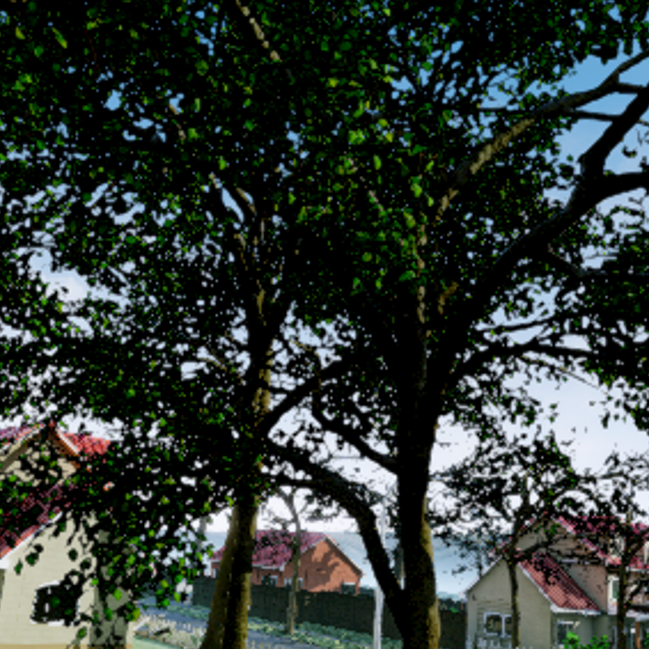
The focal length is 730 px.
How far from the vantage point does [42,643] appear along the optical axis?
26.3 m

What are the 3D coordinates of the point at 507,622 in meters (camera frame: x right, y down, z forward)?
(11.42, 19.31, 47.74)

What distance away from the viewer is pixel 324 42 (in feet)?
24.4

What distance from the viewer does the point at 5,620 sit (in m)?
25.5

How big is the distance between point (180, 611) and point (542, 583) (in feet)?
83.8

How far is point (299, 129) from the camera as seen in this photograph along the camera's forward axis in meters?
9.15

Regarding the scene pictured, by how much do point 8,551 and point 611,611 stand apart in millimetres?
38945

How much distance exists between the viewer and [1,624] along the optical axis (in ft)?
83.2

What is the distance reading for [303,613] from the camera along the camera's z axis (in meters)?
51.9

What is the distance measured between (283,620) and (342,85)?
50278 mm

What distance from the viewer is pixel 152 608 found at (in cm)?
5310

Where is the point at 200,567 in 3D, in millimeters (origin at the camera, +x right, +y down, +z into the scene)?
(-1795, 3463, 10027)

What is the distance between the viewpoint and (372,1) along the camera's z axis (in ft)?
28.5

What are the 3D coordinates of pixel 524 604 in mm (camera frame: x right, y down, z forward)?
(12241, 17852, 47184)

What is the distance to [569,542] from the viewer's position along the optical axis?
51.6 metres

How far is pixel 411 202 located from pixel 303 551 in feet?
182
